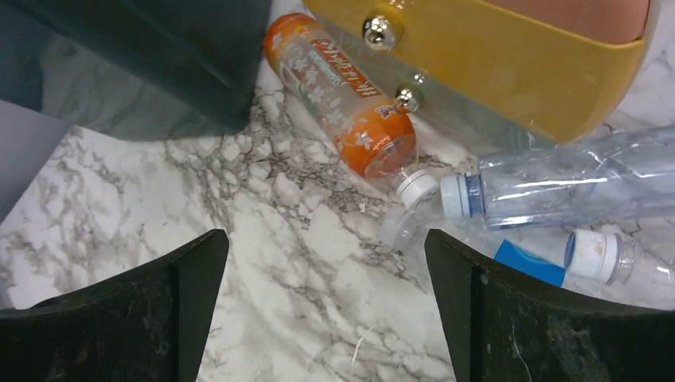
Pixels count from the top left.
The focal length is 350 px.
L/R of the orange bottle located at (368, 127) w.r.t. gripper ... right
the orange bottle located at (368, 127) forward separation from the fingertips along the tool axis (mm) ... 123
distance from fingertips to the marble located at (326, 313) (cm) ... 17.8
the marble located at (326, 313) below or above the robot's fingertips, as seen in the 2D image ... below
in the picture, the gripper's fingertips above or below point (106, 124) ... below
